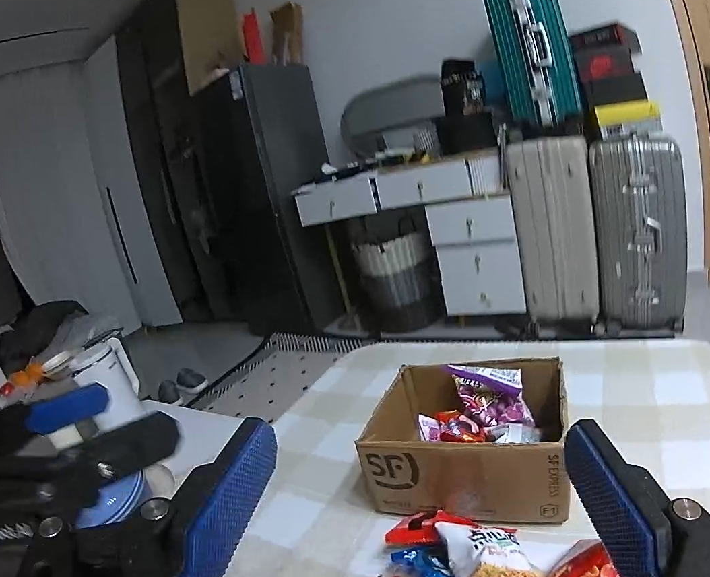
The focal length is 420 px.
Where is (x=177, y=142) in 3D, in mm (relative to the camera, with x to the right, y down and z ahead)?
(-1214, -979, 2489)

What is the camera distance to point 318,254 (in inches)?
91.48

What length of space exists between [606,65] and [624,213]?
68.0 cm

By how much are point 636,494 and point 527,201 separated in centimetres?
162.7

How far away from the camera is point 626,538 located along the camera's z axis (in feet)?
0.23

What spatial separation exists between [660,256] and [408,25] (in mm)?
1769

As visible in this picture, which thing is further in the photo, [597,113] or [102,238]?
[102,238]

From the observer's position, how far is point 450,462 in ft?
1.25

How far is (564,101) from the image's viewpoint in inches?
55.91

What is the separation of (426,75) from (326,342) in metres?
1.53

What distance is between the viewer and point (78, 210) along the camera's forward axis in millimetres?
2953

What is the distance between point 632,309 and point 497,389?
137.1cm

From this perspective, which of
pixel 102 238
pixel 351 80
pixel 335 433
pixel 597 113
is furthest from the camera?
pixel 102 238

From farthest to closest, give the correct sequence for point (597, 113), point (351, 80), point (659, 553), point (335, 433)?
1. point (351, 80)
2. point (597, 113)
3. point (335, 433)
4. point (659, 553)

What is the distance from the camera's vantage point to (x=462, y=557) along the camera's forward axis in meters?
0.29

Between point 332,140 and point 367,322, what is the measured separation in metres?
1.14

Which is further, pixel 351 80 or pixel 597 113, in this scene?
pixel 351 80

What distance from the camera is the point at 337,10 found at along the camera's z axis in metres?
2.14

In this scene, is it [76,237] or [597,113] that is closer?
[597,113]

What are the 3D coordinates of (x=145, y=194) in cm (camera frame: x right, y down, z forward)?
(-164.4, -73.7, 288.5)

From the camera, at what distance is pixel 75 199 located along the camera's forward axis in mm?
2923

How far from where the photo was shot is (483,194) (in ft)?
5.32

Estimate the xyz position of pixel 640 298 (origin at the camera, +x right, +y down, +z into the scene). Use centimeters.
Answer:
(114.7, 2.4, 139.7)
